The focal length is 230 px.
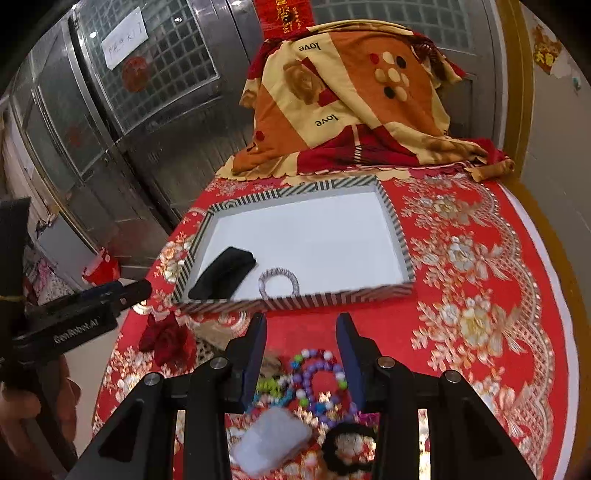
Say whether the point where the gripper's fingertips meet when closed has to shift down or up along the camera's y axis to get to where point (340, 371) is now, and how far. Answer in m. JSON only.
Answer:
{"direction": "down", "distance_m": 0.075}

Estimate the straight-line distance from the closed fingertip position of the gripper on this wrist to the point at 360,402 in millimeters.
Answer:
67

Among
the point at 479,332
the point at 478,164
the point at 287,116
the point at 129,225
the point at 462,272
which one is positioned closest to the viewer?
the point at 479,332

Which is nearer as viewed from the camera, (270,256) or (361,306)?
(361,306)

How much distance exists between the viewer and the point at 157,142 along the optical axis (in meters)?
0.795

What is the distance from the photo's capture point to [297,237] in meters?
0.363

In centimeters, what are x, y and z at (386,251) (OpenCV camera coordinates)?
(12.5, -1.5, 30.4)

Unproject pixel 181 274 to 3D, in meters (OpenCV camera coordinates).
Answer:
(-0.185, 0.020, 0.327)

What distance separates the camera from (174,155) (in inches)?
33.58

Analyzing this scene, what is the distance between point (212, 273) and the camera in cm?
30.4

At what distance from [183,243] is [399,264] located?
1.356ft

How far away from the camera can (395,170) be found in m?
0.429

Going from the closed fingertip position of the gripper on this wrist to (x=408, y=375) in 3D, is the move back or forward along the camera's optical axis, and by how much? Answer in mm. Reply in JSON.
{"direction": "back", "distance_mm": 64}

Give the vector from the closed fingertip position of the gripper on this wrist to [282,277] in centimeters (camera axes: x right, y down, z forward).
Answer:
(-2.2, -1.5, 18.9)

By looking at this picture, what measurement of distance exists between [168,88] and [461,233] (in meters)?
1.038

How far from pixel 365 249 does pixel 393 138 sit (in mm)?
311

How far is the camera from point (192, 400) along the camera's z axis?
0.185 ft

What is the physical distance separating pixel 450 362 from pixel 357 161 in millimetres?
424

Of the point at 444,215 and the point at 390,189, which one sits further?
the point at 390,189

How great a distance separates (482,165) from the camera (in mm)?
370

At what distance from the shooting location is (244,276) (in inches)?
13.16

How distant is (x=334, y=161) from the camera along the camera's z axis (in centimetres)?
46.8

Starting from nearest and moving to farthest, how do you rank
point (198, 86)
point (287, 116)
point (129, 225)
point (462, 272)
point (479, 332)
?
point (479, 332) < point (462, 272) < point (287, 116) < point (198, 86) < point (129, 225)

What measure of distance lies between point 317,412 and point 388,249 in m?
0.231

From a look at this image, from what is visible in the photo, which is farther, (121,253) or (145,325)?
(121,253)

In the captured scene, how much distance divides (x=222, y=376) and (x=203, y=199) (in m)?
0.541

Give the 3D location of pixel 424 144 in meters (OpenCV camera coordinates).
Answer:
(0.281, -0.262, 0.401)
